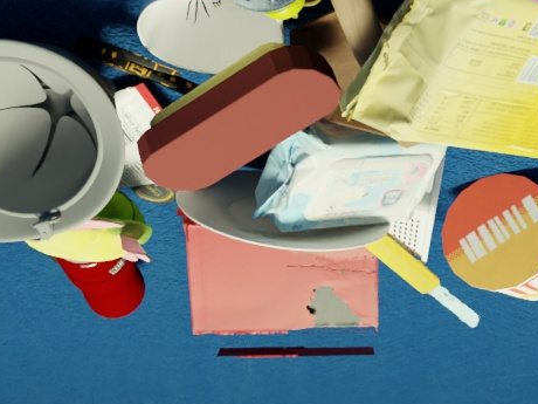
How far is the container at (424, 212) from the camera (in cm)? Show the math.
Opposite edges: (443, 150), (423, 262)
Physical size ≈ 11.8 cm
Size in pixels = √((443 − 423)² + (262 − 150)²) = 114 px
Focal length ≈ 1070 px
Distance = focal length × physical size ÷ size in pixels = 1070 × 11.8 ÷ 114 = 110.8 cm
